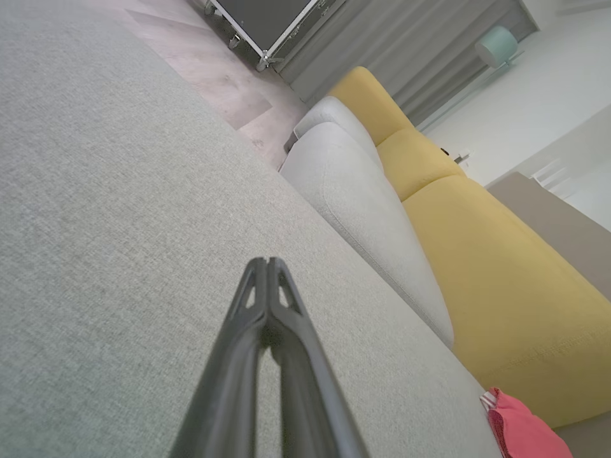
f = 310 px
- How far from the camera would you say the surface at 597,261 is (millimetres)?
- I'd say 1161 millimetres.
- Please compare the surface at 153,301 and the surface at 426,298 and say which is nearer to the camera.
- I'd say the surface at 153,301.
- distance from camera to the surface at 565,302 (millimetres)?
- That's 807 millimetres.
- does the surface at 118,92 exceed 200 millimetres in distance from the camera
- yes
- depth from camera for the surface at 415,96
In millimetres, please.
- Depth: 3415 millimetres.
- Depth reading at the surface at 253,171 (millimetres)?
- The camera is 351 millimetres from the surface at 253,171.
